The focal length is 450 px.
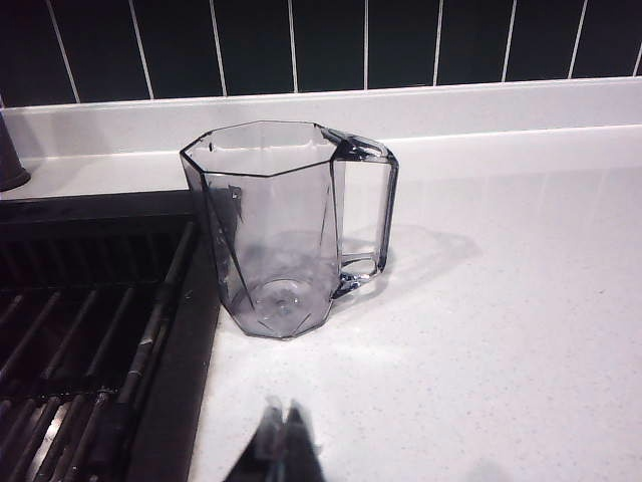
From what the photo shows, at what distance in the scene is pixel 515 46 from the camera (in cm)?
49.8

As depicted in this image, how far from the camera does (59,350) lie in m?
0.339

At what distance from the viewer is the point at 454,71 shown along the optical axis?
507 mm

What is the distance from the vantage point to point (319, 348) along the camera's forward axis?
248 mm

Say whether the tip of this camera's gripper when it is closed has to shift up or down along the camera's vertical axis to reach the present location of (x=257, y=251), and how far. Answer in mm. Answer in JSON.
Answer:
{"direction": "up", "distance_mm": 31}

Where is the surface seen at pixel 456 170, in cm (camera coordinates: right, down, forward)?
(12.9, -6.8, 45.2)

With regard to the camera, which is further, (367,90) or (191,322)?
(367,90)

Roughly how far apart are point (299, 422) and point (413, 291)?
0.116m

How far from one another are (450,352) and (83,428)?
0.213 metres

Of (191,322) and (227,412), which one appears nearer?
(227,412)

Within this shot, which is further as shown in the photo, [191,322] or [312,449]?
[191,322]

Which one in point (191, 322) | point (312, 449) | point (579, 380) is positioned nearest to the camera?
point (312, 449)

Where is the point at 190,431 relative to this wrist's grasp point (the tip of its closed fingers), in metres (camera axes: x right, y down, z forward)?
(-0.051, 0.047, 0.105)

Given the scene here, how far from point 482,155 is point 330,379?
13.41 inches

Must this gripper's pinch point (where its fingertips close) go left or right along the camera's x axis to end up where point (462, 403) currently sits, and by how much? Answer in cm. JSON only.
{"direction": "right", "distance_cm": 7.3}

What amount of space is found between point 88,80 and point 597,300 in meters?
0.503

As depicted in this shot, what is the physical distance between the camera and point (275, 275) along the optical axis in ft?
0.771

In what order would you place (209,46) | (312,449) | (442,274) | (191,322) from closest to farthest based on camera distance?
(312,449) → (191,322) → (442,274) → (209,46)

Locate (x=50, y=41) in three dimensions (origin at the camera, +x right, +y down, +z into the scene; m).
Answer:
(-0.277, -0.198, 0.458)

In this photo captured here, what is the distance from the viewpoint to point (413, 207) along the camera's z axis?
387 millimetres

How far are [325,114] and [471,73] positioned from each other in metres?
0.169

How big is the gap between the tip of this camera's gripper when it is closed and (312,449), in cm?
11.4

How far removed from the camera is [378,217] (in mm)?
374

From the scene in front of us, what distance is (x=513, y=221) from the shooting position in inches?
14.20

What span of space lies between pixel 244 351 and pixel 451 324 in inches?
4.63

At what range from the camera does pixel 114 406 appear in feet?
0.719

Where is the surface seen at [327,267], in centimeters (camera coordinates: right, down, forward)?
(0.0, 1.5, 24.3)
